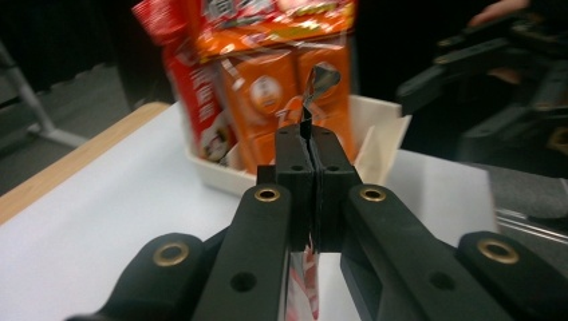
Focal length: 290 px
Given the point at x=279, y=102 and the point at x=125, y=138, return the one closer to the camera.
The point at x=279, y=102.
Depth of the point at x=280, y=96 from the viewer? A rough figure will do.
300 mm.
In this image, which is closer: the point at x=138, y=228 or the point at x=375, y=195?
The point at x=375, y=195.
Check: the point at x=19, y=18 nearer than 2700 mm to camera?
Yes.
What's the camera depth reading for the point at x=477, y=32? A rough figure will do.
217 mm.
